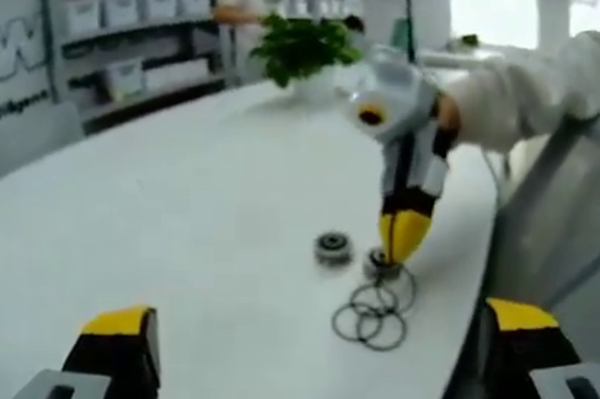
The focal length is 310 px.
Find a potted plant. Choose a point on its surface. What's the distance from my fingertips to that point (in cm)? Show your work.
Where the fingertips would meet: pixel (323, 309), depth ≈ 11.6 cm
Potted plant: pixel (298, 50), depth ≈ 89.1 cm
Ahead = object depth - fingertip depth = 89.1 - 11.6 = 77.5 cm
Right of the fingertips ≈ -5.1 cm
Down from the fingertips ≈ -40.9 cm
Distance = sqrt(ahead^2 + right^2 + down^2) = sqrt(77.5^2 + (-5.1)^2 + (-40.9)^2) = 87.8 cm
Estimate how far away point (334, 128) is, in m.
0.760
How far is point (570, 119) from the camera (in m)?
0.287
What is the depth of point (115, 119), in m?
2.313
